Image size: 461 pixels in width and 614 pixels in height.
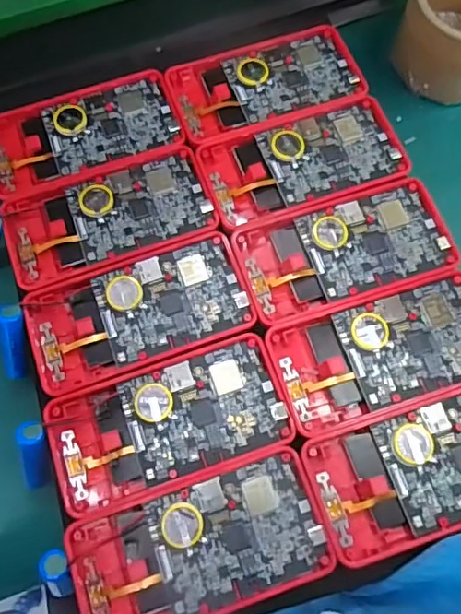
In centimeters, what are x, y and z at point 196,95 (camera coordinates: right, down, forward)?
(-2.2, -13.9, 36.7)

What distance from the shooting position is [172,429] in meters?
0.30

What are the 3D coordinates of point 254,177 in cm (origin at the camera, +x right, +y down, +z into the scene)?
(1.4, -7.9, 34.2)

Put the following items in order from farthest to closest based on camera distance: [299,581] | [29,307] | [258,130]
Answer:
[258,130]
[29,307]
[299,581]

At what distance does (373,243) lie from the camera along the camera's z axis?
33.5 centimetres

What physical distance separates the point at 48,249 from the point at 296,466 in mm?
187

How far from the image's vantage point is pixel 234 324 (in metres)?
0.32

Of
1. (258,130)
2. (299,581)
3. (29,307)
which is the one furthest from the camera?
(258,130)

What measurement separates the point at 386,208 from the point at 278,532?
193 millimetres

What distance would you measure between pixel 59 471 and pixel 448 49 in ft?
1.15

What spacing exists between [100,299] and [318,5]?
0.32 metres

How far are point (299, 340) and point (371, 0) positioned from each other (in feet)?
1.03

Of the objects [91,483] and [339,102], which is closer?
[91,483]

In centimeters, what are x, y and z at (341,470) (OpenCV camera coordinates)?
(5.7, 8.4, 29.8)

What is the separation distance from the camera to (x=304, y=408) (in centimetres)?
30.7

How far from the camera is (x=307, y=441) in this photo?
296mm

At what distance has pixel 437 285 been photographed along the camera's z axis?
32.8 centimetres

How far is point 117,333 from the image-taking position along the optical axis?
31.6cm

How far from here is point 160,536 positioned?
0.931 feet

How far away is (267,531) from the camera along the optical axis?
28.7 centimetres

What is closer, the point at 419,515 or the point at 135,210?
the point at 419,515

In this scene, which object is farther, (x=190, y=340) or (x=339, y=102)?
(x=339, y=102)

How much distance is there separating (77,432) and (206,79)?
239 millimetres
